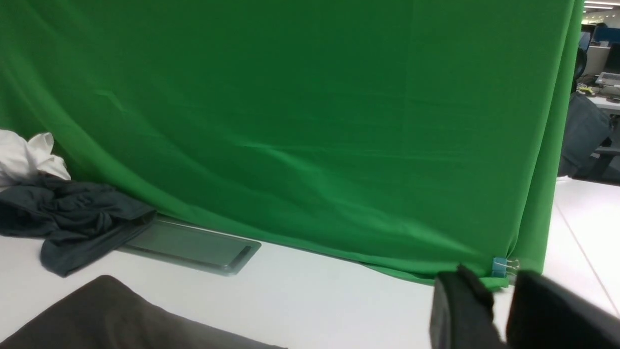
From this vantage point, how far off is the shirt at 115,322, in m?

0.491

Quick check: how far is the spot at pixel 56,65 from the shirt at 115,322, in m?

0.456

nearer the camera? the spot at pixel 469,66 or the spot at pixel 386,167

spot at pixel 469,66

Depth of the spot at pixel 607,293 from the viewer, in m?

0.707

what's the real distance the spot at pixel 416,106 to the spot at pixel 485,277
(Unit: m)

0.286

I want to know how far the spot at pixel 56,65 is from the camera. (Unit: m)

0.733

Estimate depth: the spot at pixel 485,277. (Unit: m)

0.695

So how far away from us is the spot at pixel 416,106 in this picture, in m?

0.628

